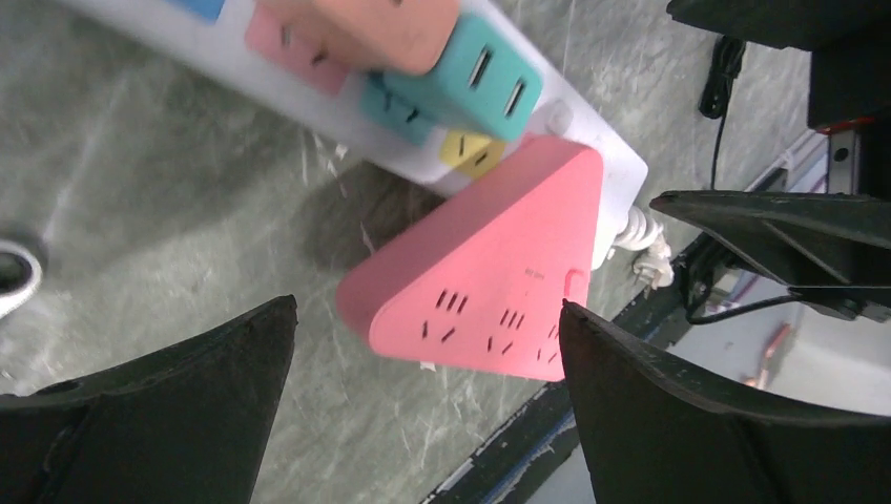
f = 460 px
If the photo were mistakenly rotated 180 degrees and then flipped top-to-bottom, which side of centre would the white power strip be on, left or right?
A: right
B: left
A
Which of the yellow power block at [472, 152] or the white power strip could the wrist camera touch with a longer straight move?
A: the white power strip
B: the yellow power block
B
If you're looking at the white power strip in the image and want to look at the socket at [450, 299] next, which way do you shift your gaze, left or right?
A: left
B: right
B
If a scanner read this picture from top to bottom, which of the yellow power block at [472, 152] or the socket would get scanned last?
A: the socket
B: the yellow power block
A
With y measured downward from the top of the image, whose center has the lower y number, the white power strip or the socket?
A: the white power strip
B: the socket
A
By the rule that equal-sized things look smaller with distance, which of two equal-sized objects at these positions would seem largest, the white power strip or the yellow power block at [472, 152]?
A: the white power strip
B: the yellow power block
A
